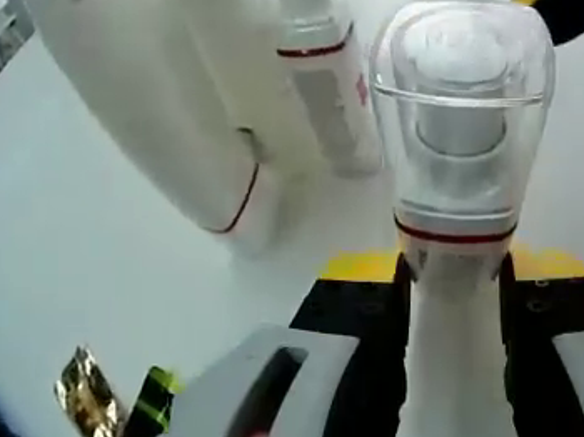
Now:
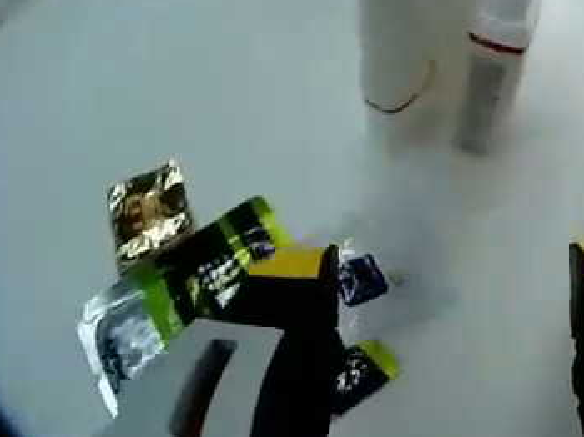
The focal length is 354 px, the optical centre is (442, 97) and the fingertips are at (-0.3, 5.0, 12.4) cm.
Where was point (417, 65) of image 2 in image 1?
[233, 145]
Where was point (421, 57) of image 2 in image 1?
[230, 133]
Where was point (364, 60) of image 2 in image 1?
[169, 195]
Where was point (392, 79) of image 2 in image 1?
[217, 186]
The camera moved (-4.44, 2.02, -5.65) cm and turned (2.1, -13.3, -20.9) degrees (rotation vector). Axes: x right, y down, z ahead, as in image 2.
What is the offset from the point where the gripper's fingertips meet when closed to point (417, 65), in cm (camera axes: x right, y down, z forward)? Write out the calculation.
Same point in image 1: (233, 145)
Lens distortion: too large to triangulate
Depth ≈ 18.2 cm
Right of the camera = (x − centre x) × depth ÷ focal length = (417 − 442) × 18.2 ÷ 354 = -1.3 cm
Down from the camera = (y − centre y) × depth ÷ focal length = (65 − 97) × 18.2 ÷ 354 = -1.6 cm
From the fingertips = (right, down, depth) − fingertips = (-1.3, -1.6, 18.2) − (-0.3, 5.0, 12.4) = (-1.0, -6.6, 5.8) cm
Between the fingers? no
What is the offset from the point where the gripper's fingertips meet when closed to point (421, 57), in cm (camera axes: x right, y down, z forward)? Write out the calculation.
Same point in image 1: (230, 133)
Lens distortion: too large to triangulate
Depth ≈ 18.2 cm
Right of the camera = (x − centre x) × depth ÷ focal length = (421 − 442) × 18.2 ÷ 354 = -1.1 cm
Down from the camera = (y − centre y) × depth ÷ focal length = (57 − 97) × 18.2 ÷ 354 = -2.1 cm
From the fingertips = (right, down, depth) − fingertips = (-1.1, -2.1, 18.2) − (-0.3, 5.0, 12.4) = (-0.8, -7.1, 5.8) cm
Between the fingers? no
